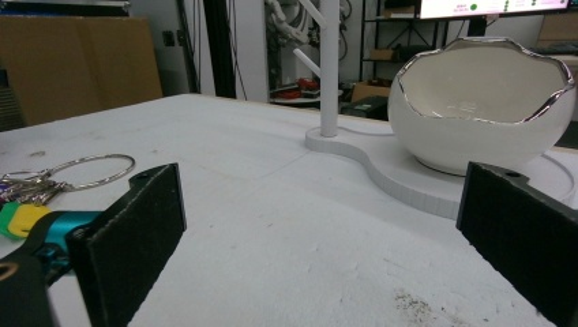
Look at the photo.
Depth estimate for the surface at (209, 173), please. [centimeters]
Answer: 30.5 cm
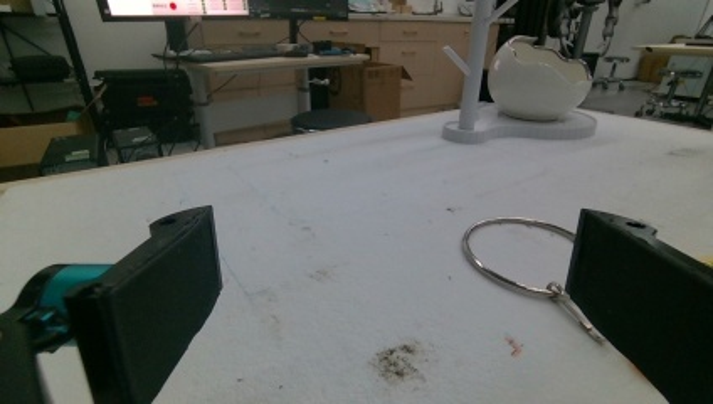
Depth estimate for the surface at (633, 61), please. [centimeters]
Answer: 378.2 cm
